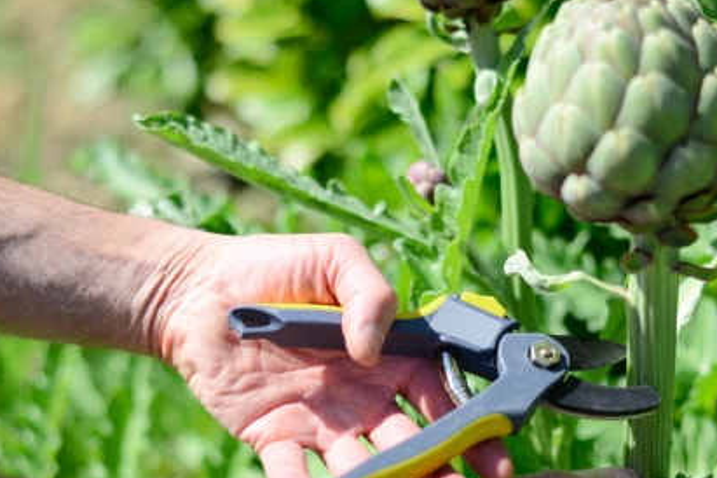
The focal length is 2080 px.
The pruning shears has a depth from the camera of 98.2 cm.
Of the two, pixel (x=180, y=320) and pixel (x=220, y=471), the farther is pixel (x=220, y=471).
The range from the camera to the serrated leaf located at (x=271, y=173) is 106.7 cm.
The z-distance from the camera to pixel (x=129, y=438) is 142.9 cm.
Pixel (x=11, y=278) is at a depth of 109.5 cm.
